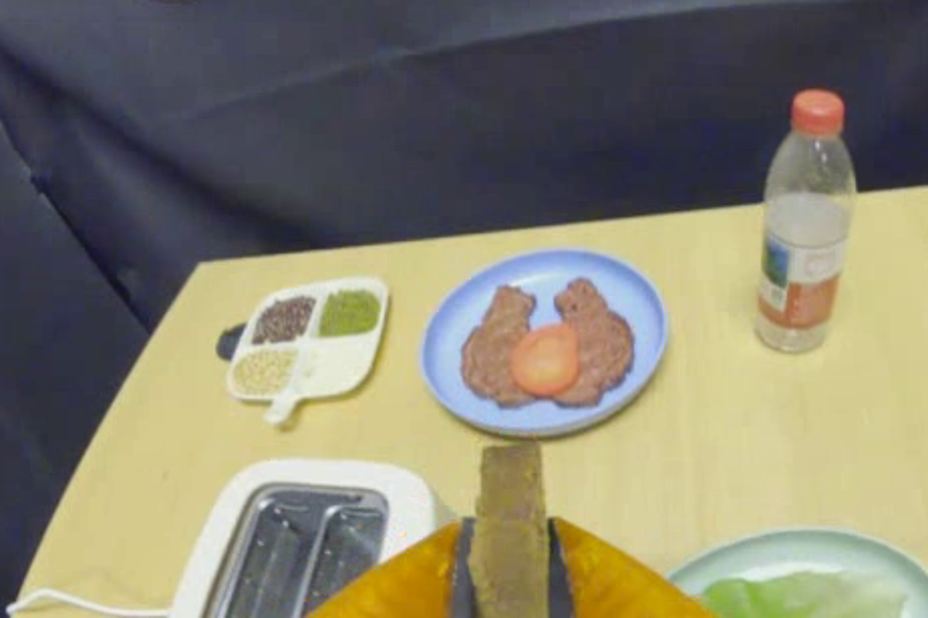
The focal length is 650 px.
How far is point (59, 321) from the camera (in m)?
0.828
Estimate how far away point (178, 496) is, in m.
0.468
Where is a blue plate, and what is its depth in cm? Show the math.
Pixel: (544, 268)
Opposite edges: (423, 343), (665, 343)
Apparent span = 665 - 423 = 242 px
Real span ≈ 20.3 cm
Distance from the camera = focal length × real span / apparent span = 650 × 20.3 / 242 = 54.5 cm
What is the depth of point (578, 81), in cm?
69.5
